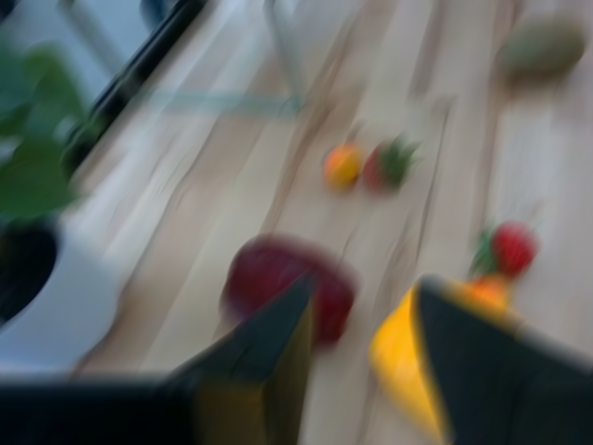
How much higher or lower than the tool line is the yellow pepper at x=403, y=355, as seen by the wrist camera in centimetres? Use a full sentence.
To bring the jaws onto the yellow pepper at x=403, y=355 vertically in the wrist view, the gripper should travel 7.5 cm down.
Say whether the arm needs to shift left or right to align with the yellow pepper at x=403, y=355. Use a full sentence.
In the photo, the yellow pepper at x=403, y=355 is found to the right of the gripper.
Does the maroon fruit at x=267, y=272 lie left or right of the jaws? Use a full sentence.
Relative to the end effector, the maroon fruit at x=267, y=272 falls on the left.
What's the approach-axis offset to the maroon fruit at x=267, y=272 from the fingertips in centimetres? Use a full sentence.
The forward offset of the maroon fruit at x=267, y=272 from the gripper's fingertips along the gripper's pointing direction is 12.0 cm.
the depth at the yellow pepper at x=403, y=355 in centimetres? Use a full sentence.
The camera is separated from the yellow pepper at x=403, y=355 by 20.2 cm.
